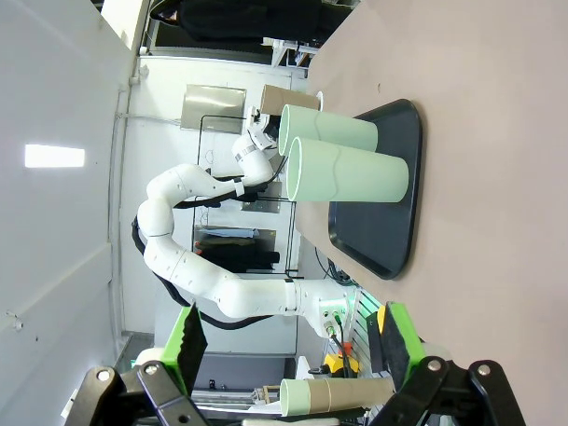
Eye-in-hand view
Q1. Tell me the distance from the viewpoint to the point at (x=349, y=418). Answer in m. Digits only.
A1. 0.628

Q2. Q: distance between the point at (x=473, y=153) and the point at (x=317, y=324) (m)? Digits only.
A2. 0.785

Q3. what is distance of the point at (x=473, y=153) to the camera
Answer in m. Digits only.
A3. 0.315

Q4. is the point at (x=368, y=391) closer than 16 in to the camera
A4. No.

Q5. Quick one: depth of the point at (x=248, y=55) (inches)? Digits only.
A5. 169.3

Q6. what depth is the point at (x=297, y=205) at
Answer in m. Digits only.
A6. 1.148

